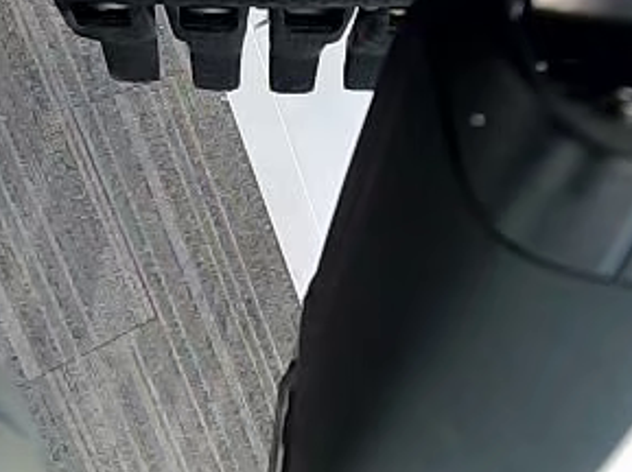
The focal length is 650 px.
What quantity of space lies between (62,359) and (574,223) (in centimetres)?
60.3

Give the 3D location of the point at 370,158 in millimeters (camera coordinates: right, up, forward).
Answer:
(4, 6, 50)

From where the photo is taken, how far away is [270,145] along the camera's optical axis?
0.623m

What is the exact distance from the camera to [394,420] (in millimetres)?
54

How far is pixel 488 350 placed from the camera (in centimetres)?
4.8

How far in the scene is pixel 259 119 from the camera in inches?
24.34

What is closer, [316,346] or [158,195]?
[316,346]

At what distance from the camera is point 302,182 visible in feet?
1.976

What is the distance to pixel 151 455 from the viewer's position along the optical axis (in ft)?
2.071

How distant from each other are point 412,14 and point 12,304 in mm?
582

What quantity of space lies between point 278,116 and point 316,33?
0.478m

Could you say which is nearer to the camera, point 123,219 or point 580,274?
point 580,274

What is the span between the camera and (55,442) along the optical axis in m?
0.582

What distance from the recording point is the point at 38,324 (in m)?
0.570

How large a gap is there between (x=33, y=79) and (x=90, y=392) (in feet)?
0.948

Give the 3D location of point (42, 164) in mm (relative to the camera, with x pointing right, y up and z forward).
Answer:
(-244, 64, 565)

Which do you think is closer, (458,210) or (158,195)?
(458,210)

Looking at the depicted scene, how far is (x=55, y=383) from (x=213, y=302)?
165mm

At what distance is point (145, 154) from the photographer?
2.015 ft

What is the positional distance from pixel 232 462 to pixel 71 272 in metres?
0.258

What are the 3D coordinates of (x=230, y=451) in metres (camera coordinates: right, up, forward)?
(-0.087, -0.218, 0.674)
